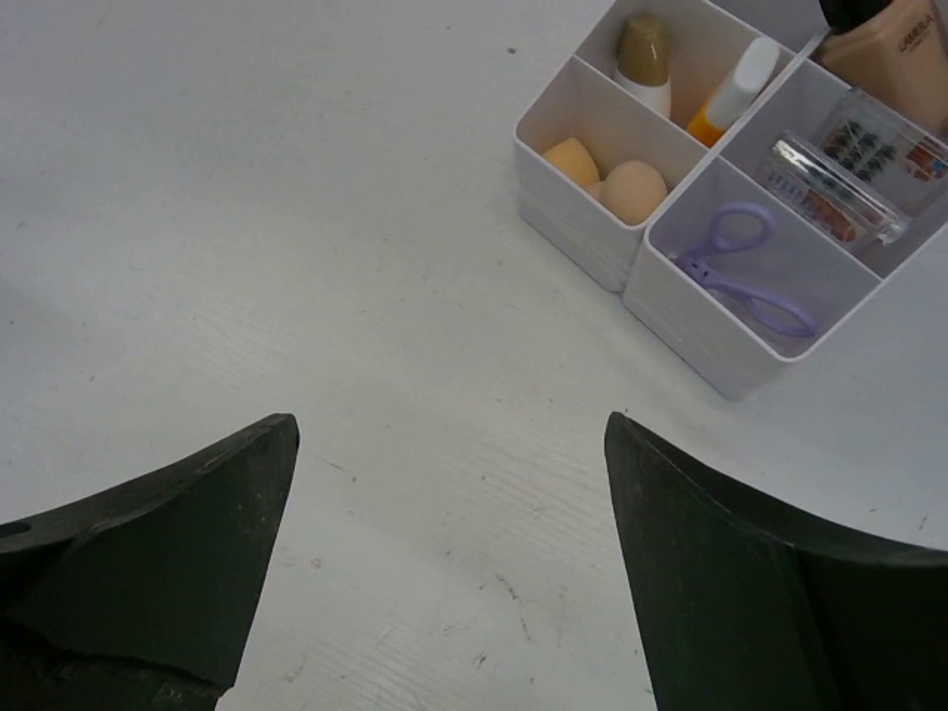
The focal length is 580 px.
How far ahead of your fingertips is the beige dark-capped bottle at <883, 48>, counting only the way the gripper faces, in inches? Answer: 6.6 in
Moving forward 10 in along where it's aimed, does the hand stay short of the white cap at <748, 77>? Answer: nope
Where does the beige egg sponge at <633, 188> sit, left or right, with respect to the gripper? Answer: right
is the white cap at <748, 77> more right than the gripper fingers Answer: yep
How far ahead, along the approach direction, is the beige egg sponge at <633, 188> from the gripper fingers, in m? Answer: 0.179 m
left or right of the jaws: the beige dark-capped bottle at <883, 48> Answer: right
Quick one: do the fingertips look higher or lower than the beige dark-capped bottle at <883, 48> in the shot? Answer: lower
